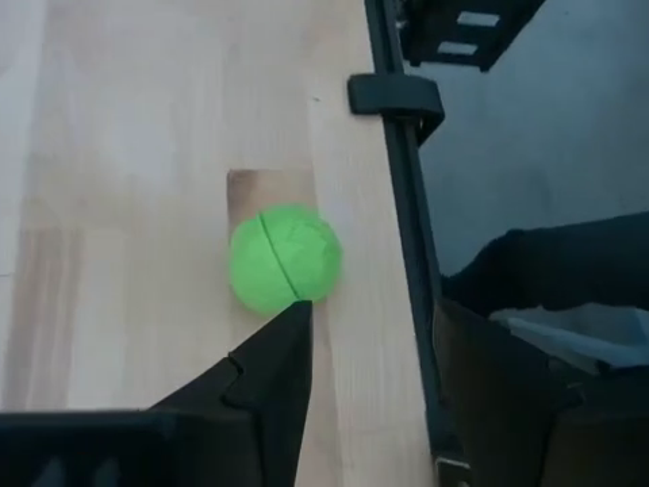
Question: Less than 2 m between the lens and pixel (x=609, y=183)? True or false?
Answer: True

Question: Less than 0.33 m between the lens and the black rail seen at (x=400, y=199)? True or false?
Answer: True

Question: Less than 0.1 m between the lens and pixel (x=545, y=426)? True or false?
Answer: True

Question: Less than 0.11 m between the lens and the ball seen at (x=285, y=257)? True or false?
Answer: False

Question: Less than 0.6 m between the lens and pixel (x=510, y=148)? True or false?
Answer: False

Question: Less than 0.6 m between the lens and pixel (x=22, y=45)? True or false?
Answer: True

